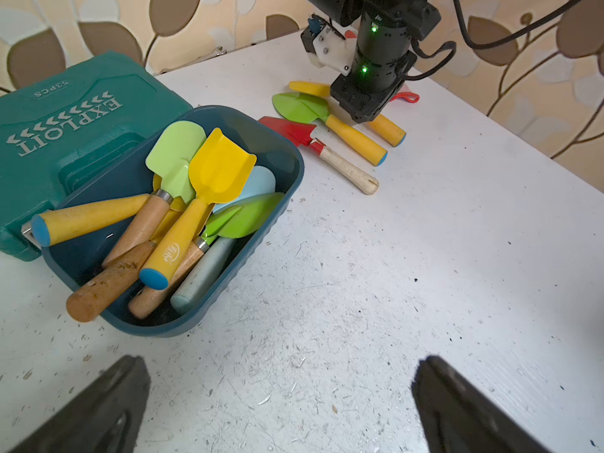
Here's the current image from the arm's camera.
Would a small pan to the left move the dark teal storage box seen at (74, 258) closer to the edge of the picture?
no
Would the dark teal storage box seen at (74, 258) be left of centre in a horizontally flipped copy of this image?
no
If the green EXPLOIT case seen at (12, 152) were knocked straight sideways toward the farther of the photo's left and right edges, which edge would it head for, right or left?
right
